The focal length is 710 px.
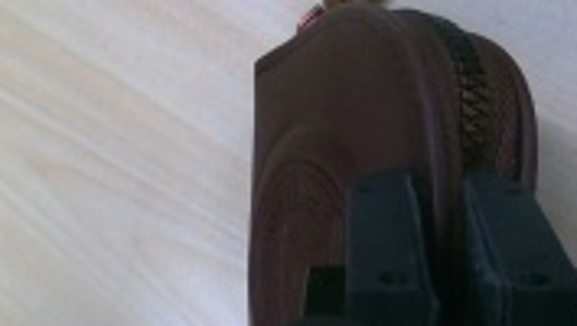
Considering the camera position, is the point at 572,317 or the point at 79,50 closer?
the point at 572,317

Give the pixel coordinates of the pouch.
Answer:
[366,141]

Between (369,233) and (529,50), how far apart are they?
9.6 cm

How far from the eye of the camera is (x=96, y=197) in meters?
0.215

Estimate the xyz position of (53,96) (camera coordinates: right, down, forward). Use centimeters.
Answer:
(-6.9, -2.0, 22.0)

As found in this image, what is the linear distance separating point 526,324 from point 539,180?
9.7 centimetres

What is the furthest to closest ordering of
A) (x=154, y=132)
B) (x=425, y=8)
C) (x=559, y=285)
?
(x=154, y=132)
(x=425, y=8)
(x=559, y=285)

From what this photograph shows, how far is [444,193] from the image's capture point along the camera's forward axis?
9.5cm

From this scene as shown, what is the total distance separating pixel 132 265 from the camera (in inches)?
8.28

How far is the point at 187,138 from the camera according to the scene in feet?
0.657

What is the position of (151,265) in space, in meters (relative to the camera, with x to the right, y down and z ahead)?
(-0.038, 0.029, 0.207)

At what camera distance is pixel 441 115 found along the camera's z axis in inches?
3.84

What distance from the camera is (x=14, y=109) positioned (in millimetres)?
227

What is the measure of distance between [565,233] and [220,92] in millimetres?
97

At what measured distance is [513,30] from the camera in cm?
16.1

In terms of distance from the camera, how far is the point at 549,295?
0.223 ft

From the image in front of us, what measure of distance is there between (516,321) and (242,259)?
5.14 inches

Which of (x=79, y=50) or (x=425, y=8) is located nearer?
(x=425, y=8)
